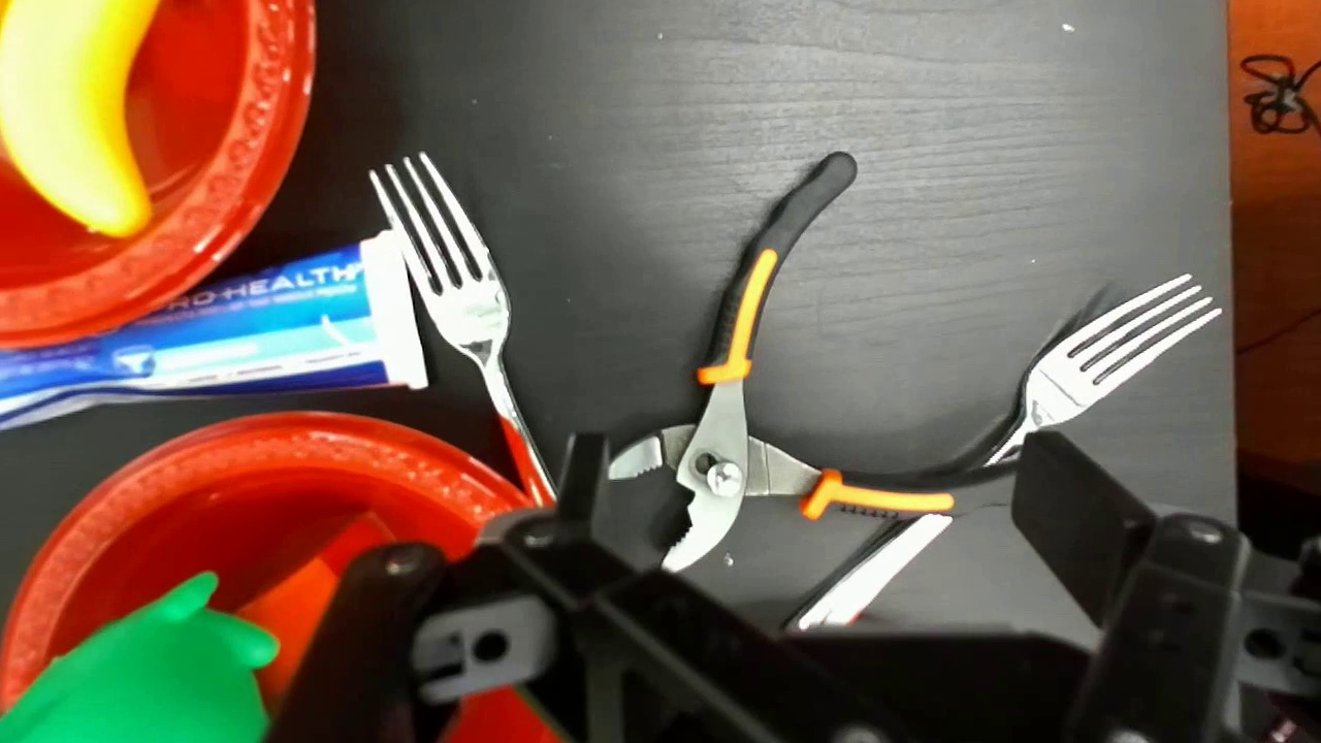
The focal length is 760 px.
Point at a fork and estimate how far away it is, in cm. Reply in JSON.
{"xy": [456, 277], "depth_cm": 25.0}
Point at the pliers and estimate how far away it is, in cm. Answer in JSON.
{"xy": [727, 465], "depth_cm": 25.3}
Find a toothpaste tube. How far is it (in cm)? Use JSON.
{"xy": [304, 326], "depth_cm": 23.7}
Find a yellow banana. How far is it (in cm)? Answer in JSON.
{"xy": [70, 39], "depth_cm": 19.8}
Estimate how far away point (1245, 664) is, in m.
0.114
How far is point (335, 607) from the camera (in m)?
0.099
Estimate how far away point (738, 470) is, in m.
0.254
